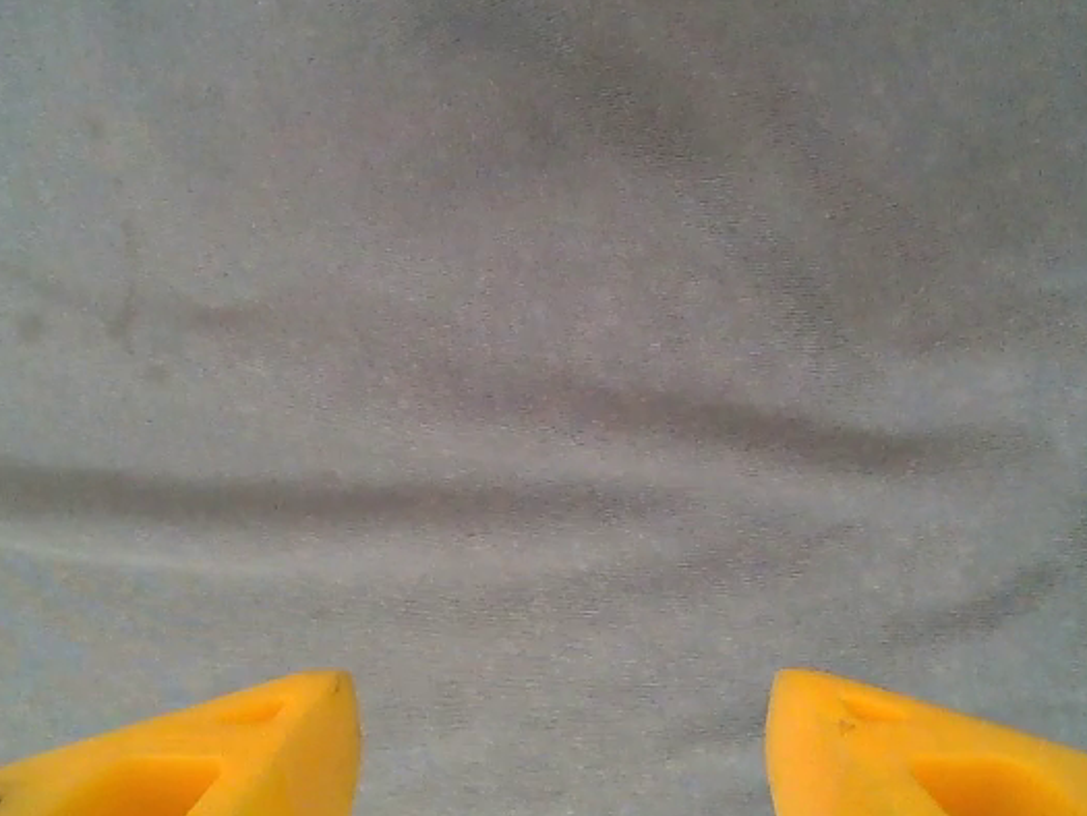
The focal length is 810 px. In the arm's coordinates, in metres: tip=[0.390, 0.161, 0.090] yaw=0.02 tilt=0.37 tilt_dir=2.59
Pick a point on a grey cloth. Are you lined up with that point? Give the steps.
Grey cloth: at (562, 326)
Going straight down, the gripper lands at: (675, 496)
Error right in the image ≈ -0.022 m
Error up in the image ≈ 0.032 m
Image right, in the arm's axes = (cos(yaw), sin(yaw)) = (cos(0.02), sin(0.02)) = (1.000, 0.020)
Image up, in the arm's axes = (-sin(yaw), cos(yaw)) = (-0.020, 1.000)
Move = error right · image right + error up · image up = -0.022 · (1.000, 0.020) + 0.032 · (-0.020, 1.000) = (-0.023, 0.032) m
Target = tip + move = (0.390, 0.161) + (-0.023, 0.032) = (0.367, 0.193) m
Distance to move = √((-0.023)² + 0.032²) = 0.039 m
Lined up (within 0.02 m)? 0.039 ≥ 0.02, so no
